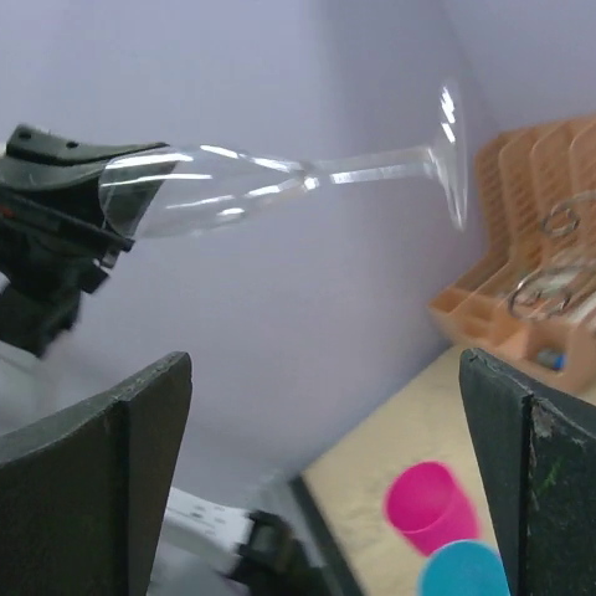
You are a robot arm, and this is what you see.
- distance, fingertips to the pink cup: 385 millimetres
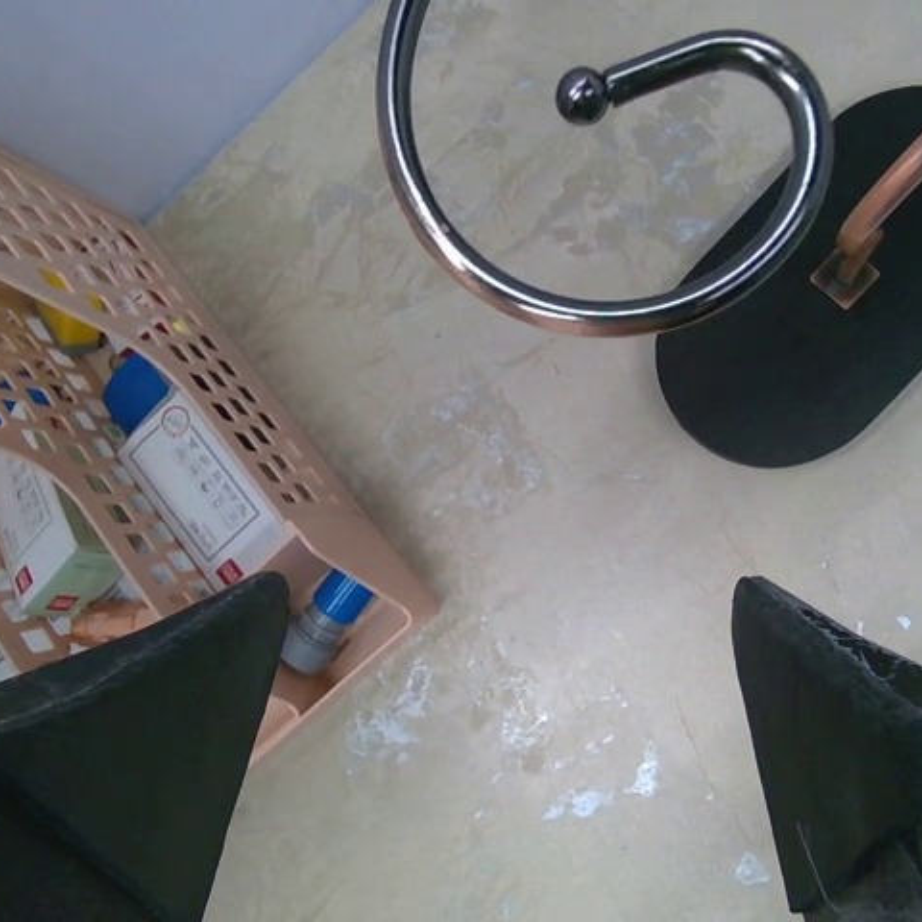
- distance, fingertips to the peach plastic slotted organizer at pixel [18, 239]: 325 millimetres
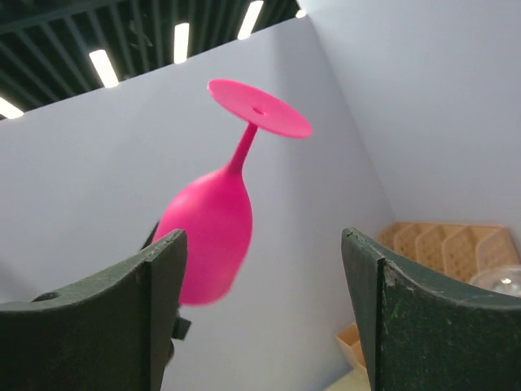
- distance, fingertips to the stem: 93 millimetres
